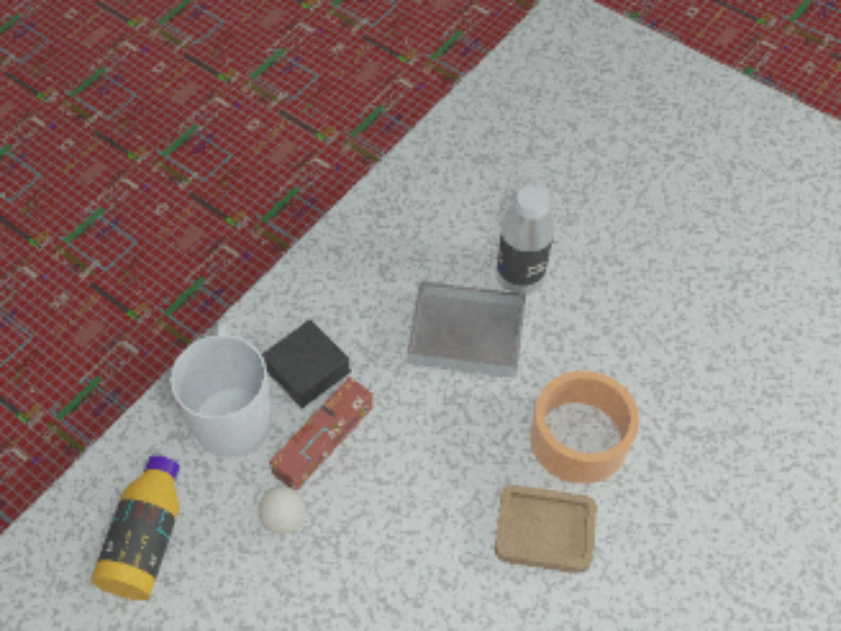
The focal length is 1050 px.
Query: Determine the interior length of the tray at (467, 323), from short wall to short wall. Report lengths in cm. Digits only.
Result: 9.9
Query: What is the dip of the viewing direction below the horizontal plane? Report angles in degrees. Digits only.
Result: 57
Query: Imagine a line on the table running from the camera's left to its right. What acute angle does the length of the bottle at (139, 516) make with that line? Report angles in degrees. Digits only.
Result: 79
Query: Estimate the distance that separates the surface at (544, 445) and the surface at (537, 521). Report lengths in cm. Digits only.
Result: 6.9
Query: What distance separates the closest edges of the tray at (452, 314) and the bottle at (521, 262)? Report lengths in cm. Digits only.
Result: 1.3
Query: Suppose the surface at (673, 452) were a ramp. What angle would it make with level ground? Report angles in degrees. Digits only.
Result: 0
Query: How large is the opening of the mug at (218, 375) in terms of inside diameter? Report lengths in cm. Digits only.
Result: 8.1
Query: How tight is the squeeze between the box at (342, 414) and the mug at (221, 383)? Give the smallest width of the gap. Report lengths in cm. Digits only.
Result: 2.6
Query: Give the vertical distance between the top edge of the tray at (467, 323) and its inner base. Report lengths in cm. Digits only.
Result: 1.6
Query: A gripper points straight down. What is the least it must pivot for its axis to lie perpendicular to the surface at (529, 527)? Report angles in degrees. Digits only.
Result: 0
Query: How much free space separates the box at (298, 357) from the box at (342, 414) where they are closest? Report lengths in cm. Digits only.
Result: 1.6
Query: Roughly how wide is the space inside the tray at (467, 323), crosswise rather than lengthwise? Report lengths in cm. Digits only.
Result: 7.8
